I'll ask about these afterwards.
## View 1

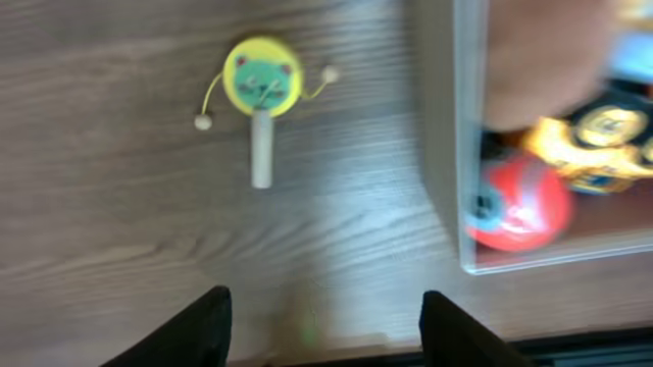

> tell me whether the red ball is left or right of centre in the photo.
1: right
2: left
1
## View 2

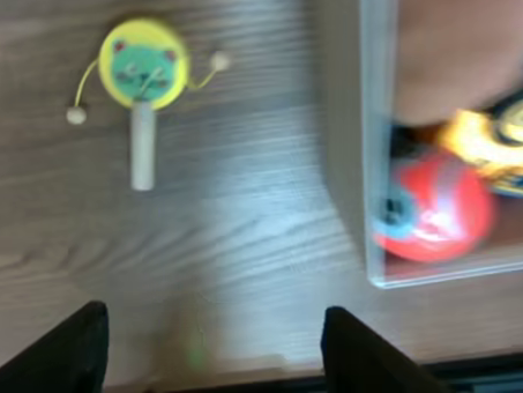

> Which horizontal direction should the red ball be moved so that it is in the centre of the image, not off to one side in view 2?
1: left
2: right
1
